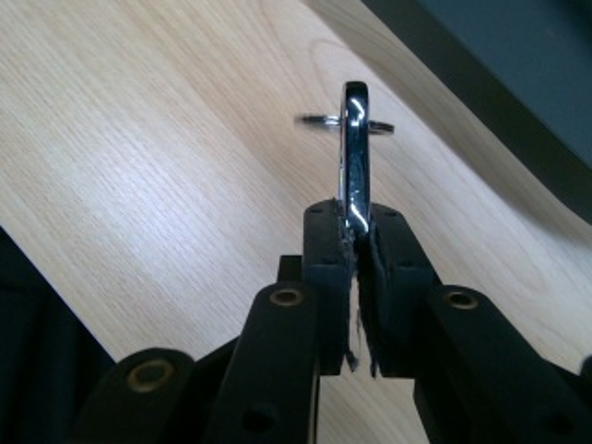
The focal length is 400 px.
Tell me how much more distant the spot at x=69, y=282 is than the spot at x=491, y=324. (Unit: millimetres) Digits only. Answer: 95
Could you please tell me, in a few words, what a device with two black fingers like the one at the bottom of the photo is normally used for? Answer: Gripping and holding objects
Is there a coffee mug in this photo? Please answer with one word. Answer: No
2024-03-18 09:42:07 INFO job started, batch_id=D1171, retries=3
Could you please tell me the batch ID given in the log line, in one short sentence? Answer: The batch ID is D1171.
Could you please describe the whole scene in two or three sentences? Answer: A black two-fingered gripper holds a shiny, silver-coloured metal object with a thin piece sticking out on both sides. Below it is a light surface with a wood grain. There are dark areas at the upper right and lower left of the photo.
